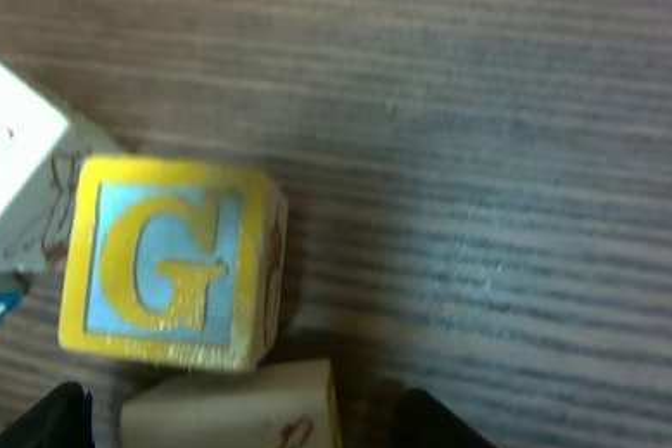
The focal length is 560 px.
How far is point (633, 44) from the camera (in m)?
0.107
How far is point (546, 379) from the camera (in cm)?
10.1
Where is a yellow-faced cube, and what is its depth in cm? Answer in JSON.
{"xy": [170, 300], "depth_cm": 8.2}
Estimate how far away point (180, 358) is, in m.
0.081
